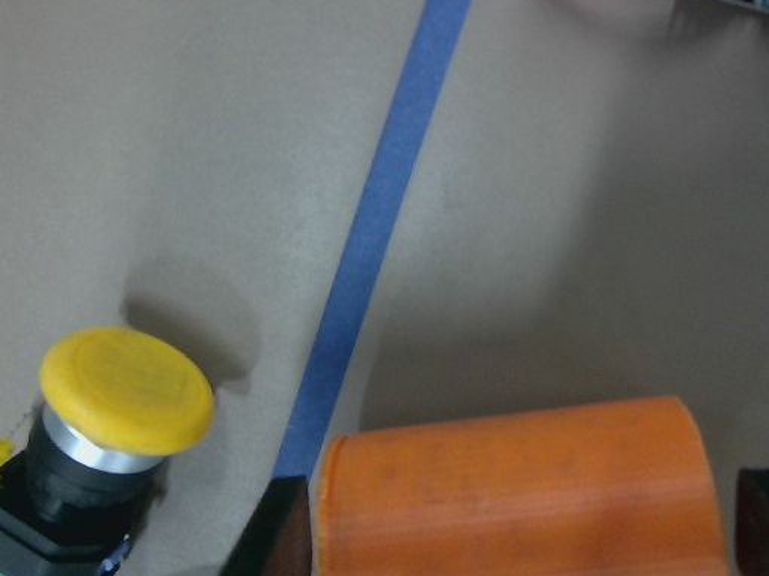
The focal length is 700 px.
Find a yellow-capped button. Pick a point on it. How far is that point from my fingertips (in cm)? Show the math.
Where the fingertips would meet: at (516, 488), depth ≈ 16.0 cm
Yellow-capped button: at (118, 385), depth ≈ 15.3 cm
Ahead = object depth - fingertip depth = 15.3 - 16.0 = -0.7 cm
Right of the fingertips ≈ -8.8 cm
Down from the fingertips ≈ -2.5 cm
Distance = √(ahead² + right² + down²) = √((-0.7)² + (-8.8)² + (-2.5)²) = 9.2 cm
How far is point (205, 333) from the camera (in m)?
0.18
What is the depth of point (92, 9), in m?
0.17
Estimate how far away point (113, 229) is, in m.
0.17
